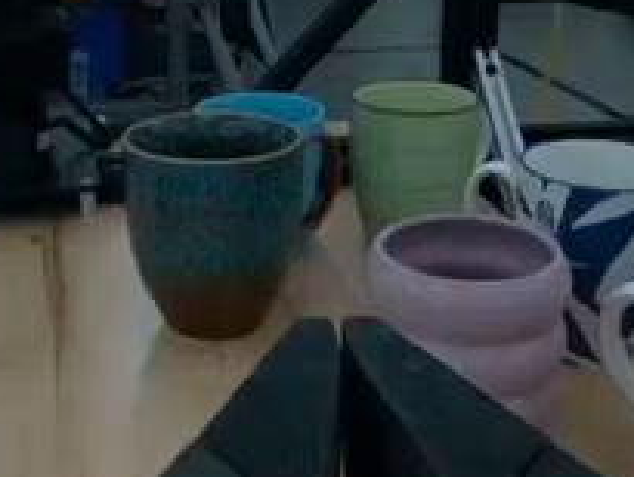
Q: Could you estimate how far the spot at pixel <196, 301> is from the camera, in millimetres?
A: 561 millimetres
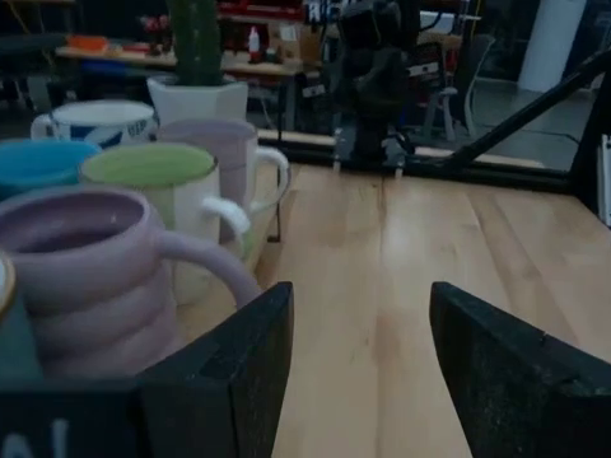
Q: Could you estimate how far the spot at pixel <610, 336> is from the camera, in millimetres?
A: 372 millimetres
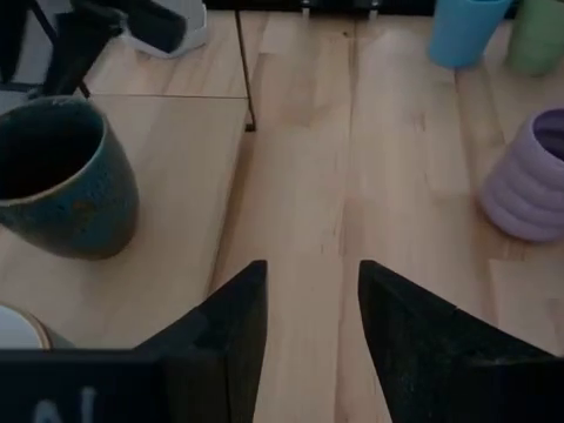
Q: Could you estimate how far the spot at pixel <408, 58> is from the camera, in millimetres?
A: 553 millimetres
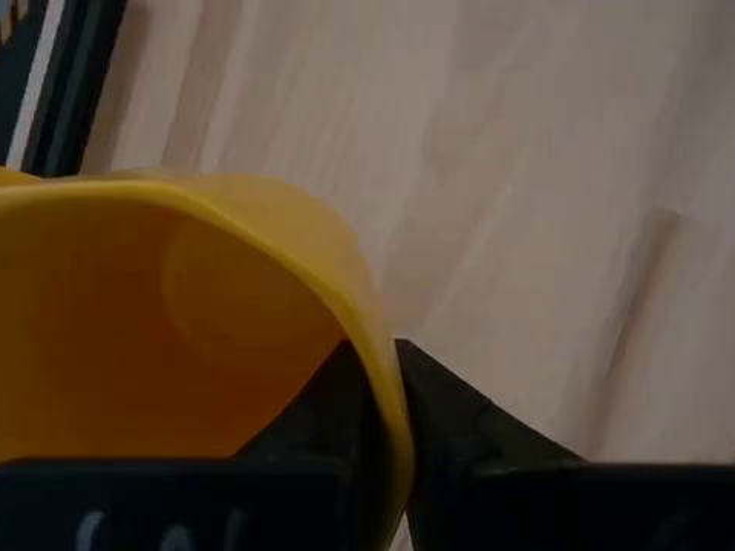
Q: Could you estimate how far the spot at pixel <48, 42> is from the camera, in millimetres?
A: 228 millimetres
